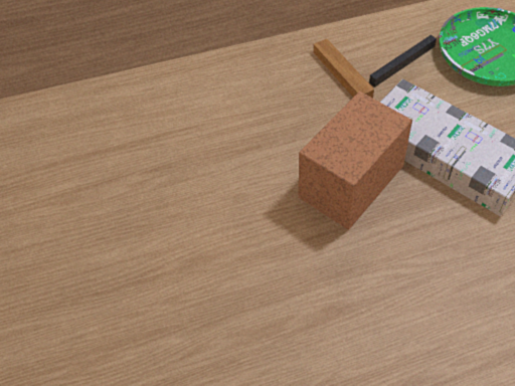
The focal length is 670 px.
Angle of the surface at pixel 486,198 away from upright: 0°
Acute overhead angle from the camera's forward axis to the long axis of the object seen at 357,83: 25°
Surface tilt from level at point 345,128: 0°
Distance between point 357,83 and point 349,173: 17 centimetres
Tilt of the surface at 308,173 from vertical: 0°
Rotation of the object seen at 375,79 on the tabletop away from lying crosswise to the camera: 39°
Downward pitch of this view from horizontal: 55°
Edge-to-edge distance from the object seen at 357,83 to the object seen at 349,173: 5 centimetres
